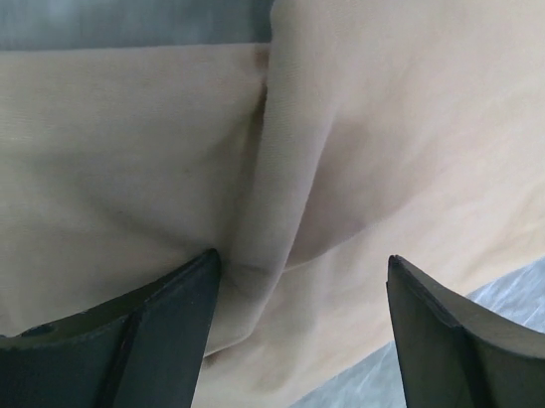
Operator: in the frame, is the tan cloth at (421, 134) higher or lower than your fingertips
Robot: Higher
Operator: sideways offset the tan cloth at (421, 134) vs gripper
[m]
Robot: Right: 0.052 m
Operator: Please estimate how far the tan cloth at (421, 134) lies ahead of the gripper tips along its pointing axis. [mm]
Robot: 58 mm
